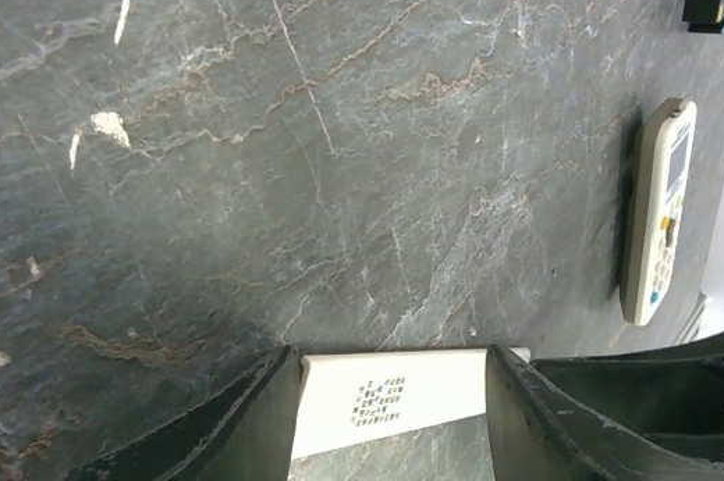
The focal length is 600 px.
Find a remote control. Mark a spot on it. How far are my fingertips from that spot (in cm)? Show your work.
Where the fingertips would meet: at (387, 358), depth ≈ 14.9 cm
Remote control: at (666, 134), depth ≈ 29.6 cm
Ahead = object depth − fingertip depth = 29.6 − 14.9 = 14.7 cm
Right of the fingertips ≈ 13.6 cm
Down from the fingertips ≈ -9.2 cm
Straight-line distance = √(ahead² + right² + down²) = √(14.7² + 13.6² + (-9.2)²) = 22.0 cm
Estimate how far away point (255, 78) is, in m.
0.12
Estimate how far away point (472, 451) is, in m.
0.27
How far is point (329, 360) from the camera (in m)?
0.16
